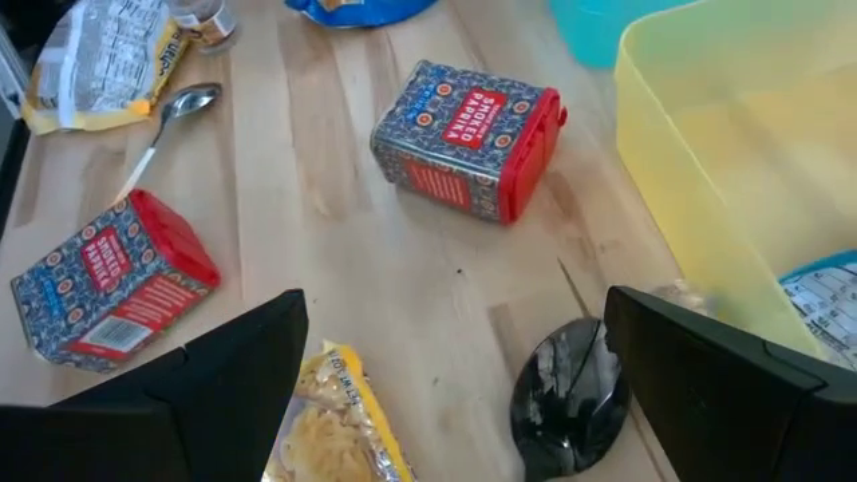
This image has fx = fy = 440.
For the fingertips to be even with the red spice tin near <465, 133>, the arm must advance 0.127 meters.
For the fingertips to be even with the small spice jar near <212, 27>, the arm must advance 0.293 meters.
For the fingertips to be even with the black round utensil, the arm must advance 0.047 meters.
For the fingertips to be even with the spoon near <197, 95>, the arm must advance 0.253 meters.
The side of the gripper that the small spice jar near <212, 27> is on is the left.
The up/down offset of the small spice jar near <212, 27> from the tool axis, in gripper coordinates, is 0.092 meters up.
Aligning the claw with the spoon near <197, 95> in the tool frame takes 0.185 meters left and 0.041 meters up.
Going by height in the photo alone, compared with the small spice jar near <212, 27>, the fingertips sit lower.
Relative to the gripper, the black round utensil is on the right.
